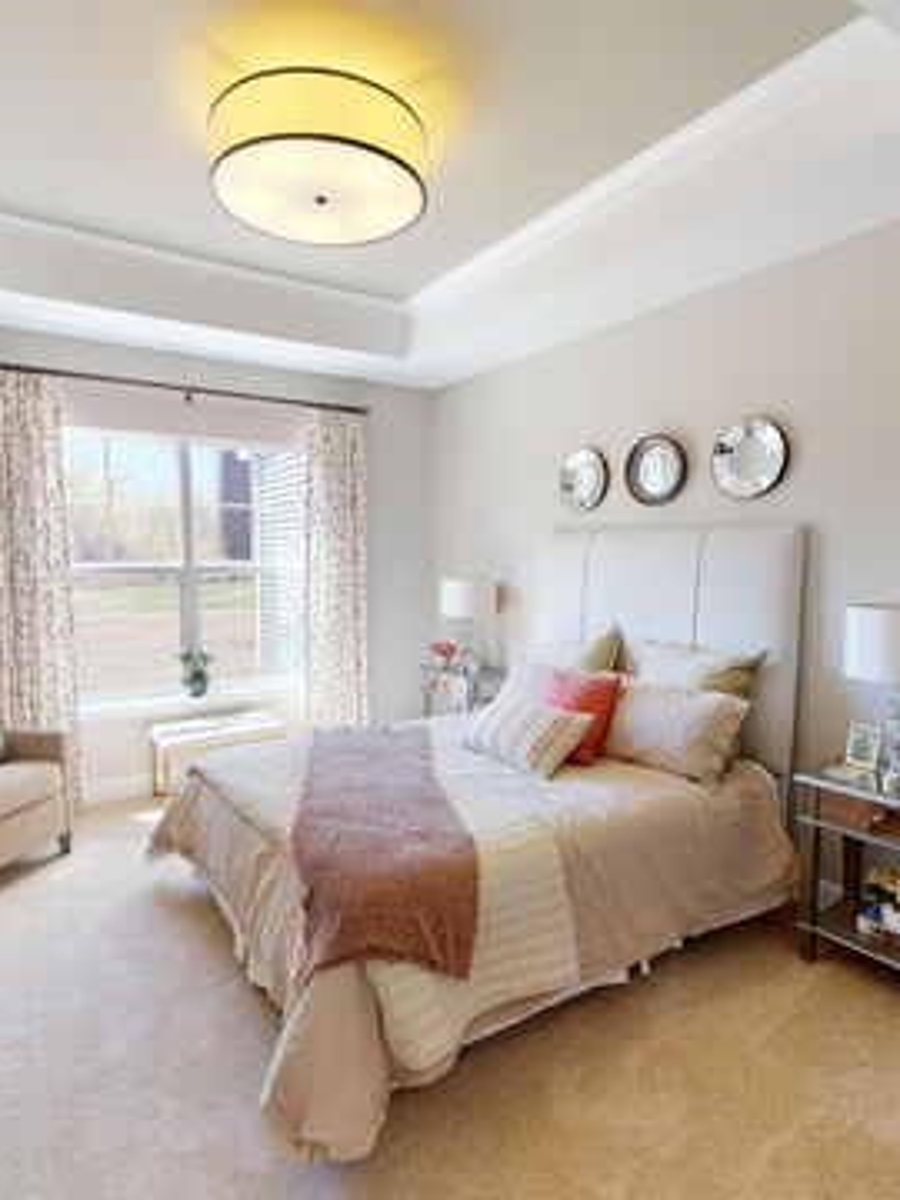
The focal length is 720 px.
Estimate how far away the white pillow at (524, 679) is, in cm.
325.8
